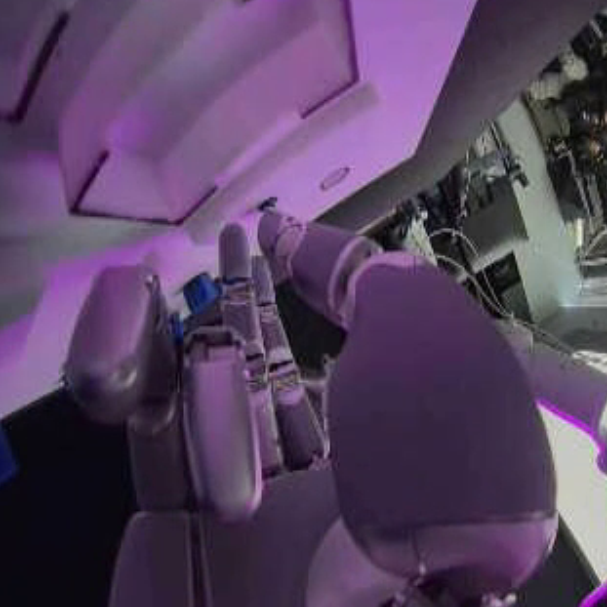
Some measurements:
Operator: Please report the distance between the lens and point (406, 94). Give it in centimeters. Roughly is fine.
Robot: 12
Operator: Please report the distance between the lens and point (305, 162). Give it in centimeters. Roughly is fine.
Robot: 13
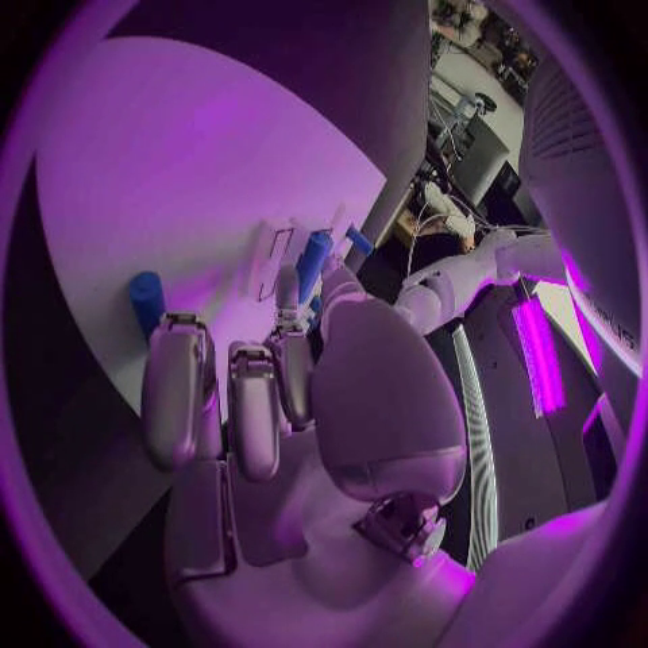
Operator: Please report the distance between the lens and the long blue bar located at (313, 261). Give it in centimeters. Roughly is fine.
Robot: 15
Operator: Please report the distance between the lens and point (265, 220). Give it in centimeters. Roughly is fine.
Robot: 11
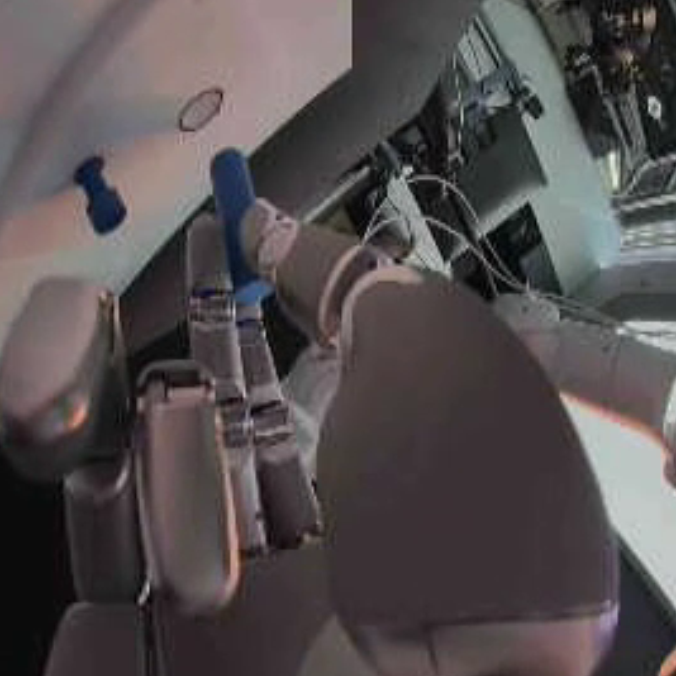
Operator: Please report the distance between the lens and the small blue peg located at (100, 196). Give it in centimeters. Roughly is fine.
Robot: 10
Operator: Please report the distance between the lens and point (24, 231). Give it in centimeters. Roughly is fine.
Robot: 9
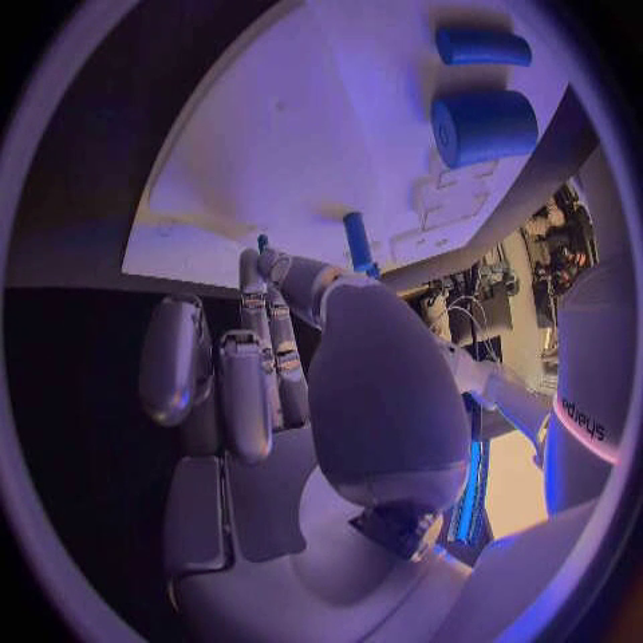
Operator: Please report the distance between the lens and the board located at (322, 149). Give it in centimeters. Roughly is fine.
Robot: 8
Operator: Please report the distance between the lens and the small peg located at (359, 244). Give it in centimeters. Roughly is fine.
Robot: 13
